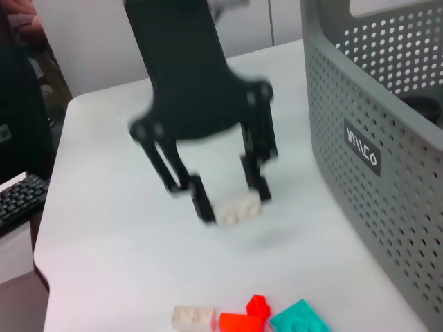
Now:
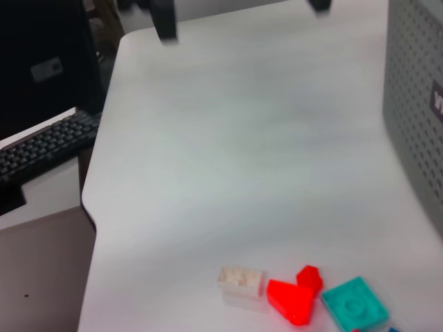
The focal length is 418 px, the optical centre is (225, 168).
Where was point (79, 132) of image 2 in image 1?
[30, 196]
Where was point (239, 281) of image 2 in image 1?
[192, 319]
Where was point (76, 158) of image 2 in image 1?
[28, 222]
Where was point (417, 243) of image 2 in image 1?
[351, 264]
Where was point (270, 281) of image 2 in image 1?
[222, 314]
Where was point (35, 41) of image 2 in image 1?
out of view
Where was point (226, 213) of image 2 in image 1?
[178, 256]
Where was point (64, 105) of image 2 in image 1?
[14, 170]
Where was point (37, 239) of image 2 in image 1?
out of view
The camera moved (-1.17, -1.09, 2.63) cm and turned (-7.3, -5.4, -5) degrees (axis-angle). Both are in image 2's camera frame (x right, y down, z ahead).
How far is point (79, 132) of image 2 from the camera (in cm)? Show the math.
In image 1: (30, 196)
Lens distortion: small
Corrected for the turn = (30, 196) rotated by (7.3, 5.4, 5) degrees = (76, 128)
Parallax in y = 128 - 132 = -4 px, too small to triangulate
Depth by eye ≈ 83.0 cm
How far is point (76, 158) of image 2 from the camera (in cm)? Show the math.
In image 1: (28, 222)
Lens distortion: small
Corrected for the turn = (28, 222) rotated by (7.3, 5.4, 5) degrees = (74, 153)
Parallax in y = 153 - 158 = -5 px, too small to triangulate
Depth by eye ≈ 81.0 cm
